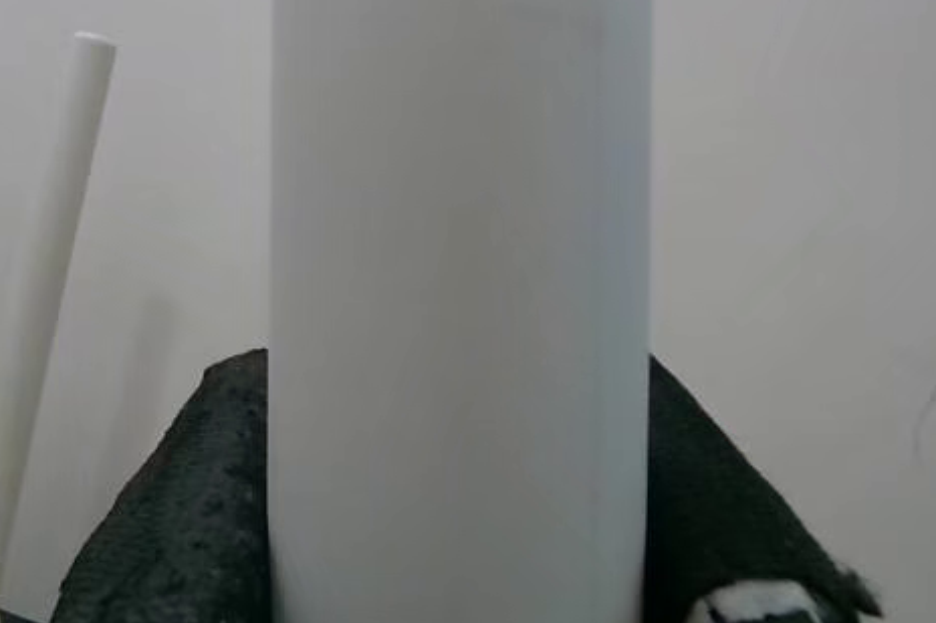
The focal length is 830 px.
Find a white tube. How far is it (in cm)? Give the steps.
Position in the image: (462, 1)
Edges: (273, 302), (646, 305)
Apparent span = √((646 - 273)² + (305 - 302)²) = 373 px
Real span ≈ 2.9 cm
Distance from the camera = focal length · real span / apparent span = 830 · 2.9 / 373 = 6.5 cm
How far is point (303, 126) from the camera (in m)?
0.063
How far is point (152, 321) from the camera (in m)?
0.643
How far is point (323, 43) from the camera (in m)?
0.062
